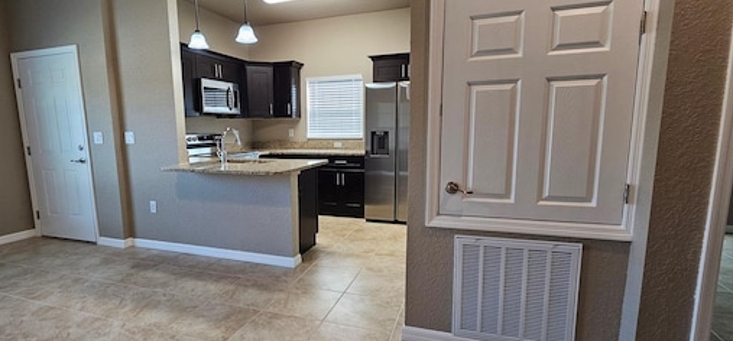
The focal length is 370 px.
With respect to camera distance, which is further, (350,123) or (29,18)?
(350,123)

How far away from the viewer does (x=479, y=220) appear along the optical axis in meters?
1.90

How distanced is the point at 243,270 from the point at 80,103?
2.38 meters

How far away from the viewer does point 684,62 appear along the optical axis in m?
1.53

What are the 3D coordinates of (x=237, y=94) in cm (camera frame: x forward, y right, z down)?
(506, -183, -107)

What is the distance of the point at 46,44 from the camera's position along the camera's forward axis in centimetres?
343

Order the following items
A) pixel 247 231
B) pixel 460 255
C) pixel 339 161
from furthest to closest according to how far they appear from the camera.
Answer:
pixel 339 161 > pixel 247 231 > pixel 460 255

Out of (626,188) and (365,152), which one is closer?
(626,188)

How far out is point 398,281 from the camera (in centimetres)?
294

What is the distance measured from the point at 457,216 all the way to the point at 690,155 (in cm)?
91

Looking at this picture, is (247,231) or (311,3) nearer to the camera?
(247,231)

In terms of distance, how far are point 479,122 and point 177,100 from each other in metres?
2.68

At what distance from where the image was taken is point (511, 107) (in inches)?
71.1

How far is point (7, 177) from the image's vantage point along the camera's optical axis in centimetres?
358

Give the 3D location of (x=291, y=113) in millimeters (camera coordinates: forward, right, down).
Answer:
(5373, -1129, -840)

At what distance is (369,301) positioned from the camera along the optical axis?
102 inches

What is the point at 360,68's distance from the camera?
5.26 m

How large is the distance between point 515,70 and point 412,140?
563 millimetres

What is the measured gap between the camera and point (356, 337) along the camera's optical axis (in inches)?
84.0

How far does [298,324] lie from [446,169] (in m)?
1.31

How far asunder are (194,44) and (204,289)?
2064mm

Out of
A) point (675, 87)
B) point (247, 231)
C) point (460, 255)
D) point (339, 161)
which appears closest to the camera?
point (675, 87)

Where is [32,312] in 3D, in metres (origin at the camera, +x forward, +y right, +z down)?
(2.24, -2.24, 0.95)
